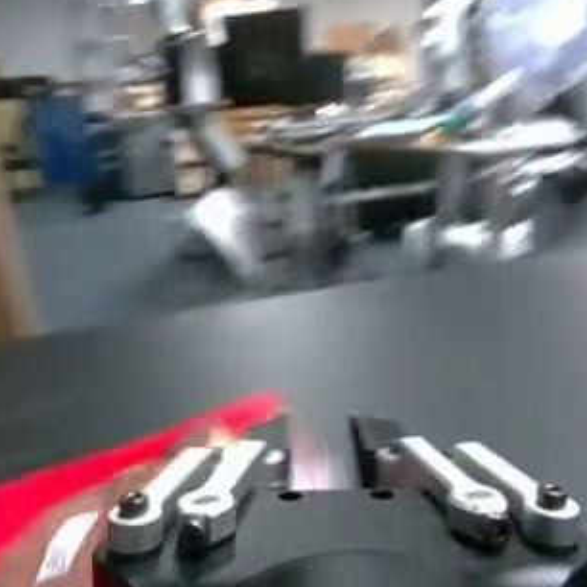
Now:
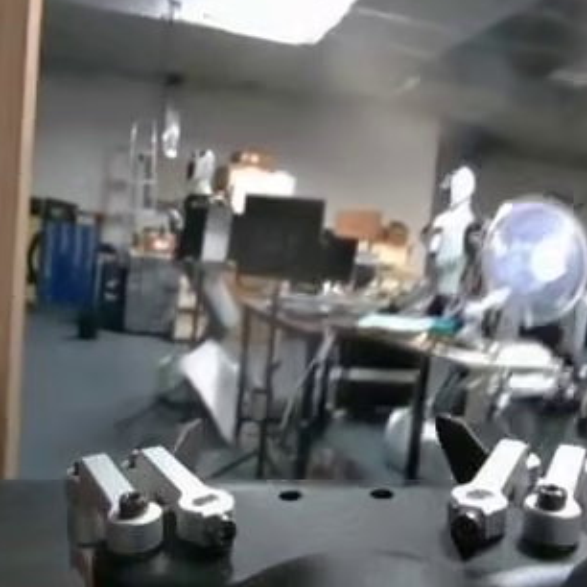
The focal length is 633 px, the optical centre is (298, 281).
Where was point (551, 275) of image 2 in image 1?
[561, 39]
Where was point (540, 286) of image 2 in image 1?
[550, 55]
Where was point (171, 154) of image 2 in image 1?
[139, 0]
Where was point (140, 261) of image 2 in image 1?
[129, 124]
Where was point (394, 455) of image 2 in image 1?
[414, 266]
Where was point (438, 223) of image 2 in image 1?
[430, 13]
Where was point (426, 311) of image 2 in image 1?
[431, 111]
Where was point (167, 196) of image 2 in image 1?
[144, 48]
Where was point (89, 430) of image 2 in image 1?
[116, 296]
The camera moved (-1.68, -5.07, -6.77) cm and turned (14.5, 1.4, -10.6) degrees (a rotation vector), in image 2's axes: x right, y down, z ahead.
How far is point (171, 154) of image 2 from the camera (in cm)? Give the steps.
Same point in image 1: (139, 0)
Lens distortion: small
Corrected for the turn = (139, 0) rotated by (-14.5, -1.4, 10.6) degrees = (172, 151)
Shift in y = 151 − 154 = -3 px, too small to triangulate
Estimated depth ≈ 766.7 cm
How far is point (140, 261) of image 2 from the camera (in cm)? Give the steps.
Same point in image 1: (129, 124)
Lens distortion: small
Corrected for the turn = (129, 124) rotated by (-14.5, -1.4, 10.6) degrees = (135, 257)
Shift in x = 135 − 140 = -5 px, too small to triangulate
Estimated depth ≈ 619.0 cm
